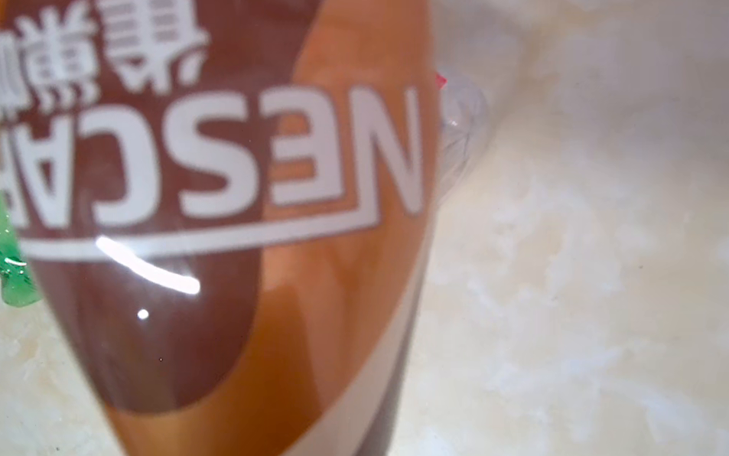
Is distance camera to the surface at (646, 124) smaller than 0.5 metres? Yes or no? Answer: yes
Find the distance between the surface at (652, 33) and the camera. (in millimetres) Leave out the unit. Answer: 222
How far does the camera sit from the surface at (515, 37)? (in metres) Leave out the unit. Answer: 0.234
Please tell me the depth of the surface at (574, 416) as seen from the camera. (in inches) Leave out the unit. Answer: 8.8
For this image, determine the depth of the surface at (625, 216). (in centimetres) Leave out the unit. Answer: 22.1
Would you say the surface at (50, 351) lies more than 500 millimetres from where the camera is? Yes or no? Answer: no
